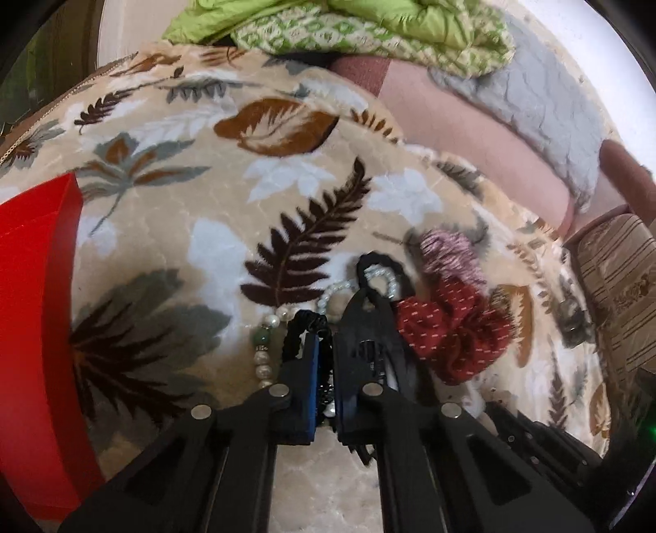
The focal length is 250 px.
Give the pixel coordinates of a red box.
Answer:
(37, 307)

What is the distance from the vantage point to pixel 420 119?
1.238 feet

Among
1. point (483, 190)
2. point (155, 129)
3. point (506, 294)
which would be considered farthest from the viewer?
point (483, 190)

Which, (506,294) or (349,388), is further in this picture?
(506,294)

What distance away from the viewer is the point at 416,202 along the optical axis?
0.292 metres

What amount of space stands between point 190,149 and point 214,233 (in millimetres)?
122

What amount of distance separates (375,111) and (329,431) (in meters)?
0.421

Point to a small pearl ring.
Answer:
[383,281]

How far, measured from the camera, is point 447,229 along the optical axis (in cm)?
28.3

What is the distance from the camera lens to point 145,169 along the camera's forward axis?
0.588 feet

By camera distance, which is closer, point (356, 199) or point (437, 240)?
point (437, 240)

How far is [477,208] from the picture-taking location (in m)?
0.361

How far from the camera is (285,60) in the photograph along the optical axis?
0.322m

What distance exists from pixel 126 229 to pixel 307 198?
16.2cm

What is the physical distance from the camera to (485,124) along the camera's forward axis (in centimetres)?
36.9

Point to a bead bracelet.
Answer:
(263,353)

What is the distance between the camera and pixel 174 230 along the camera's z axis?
0.159m

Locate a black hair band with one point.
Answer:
(314, 324)

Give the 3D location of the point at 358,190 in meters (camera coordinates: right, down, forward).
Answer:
(0.036, -0.093, 0.264)

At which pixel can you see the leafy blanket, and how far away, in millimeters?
(287, 184), 226 millimeters

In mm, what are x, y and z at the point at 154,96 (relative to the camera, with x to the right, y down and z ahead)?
(-242, -253, 225)

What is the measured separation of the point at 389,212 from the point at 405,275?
0.278 feet
